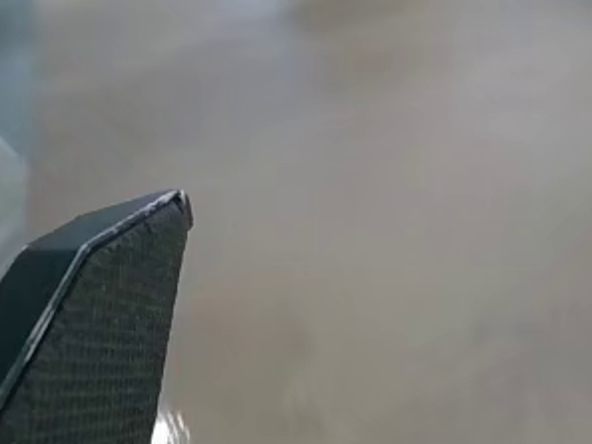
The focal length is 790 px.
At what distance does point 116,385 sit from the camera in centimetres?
8.1

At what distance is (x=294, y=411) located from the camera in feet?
0.648

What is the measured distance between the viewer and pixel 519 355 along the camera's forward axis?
0.192m

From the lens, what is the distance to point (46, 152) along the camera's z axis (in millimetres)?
305

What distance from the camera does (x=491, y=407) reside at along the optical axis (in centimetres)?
18.3

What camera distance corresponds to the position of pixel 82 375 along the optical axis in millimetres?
74

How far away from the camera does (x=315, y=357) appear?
20.8 cm

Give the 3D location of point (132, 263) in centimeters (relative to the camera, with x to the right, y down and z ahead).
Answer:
(-1.7, 0.4, 8.7)

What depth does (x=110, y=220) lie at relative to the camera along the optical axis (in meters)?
0.089

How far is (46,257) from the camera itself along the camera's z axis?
7.9 centimetres
